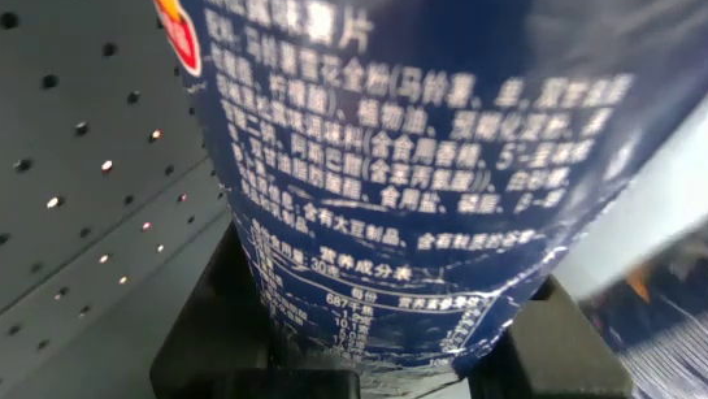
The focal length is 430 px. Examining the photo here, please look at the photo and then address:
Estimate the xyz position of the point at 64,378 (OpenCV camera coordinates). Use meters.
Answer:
(-0.153, 0.095, 0.215)

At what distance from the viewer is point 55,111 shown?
147mm

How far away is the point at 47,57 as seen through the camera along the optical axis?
13.6cm

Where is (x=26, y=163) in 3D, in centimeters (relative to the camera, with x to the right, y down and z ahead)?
(-12.3, -1.4, 15.0)

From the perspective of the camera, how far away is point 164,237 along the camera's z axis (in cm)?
23.6

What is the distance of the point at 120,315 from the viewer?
9.35 inches

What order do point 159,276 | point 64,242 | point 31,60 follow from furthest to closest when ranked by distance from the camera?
1. point 159,276
2. point 64,242
3. point 31,60

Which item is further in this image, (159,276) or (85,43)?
(159,276)

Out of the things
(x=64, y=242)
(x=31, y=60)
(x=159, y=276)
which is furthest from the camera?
(x=159, y=276)

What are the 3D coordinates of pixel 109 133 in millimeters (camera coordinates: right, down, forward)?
(-102, -28, 171)

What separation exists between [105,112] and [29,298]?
9.2 cm

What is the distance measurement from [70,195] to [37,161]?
0.02 metres

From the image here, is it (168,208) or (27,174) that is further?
(168,208)

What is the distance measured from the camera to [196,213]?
24.9cm

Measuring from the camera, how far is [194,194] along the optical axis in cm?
23.7

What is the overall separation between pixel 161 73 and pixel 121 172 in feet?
0.16

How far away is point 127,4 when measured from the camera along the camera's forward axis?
0.15 m

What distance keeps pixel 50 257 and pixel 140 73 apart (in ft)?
0.30

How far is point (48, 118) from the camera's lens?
14.7cm

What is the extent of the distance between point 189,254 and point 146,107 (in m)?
0.11

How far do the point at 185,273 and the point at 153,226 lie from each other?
0.04 metres

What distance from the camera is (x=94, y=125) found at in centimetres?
16.3

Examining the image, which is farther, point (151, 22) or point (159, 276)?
point (159, 276)
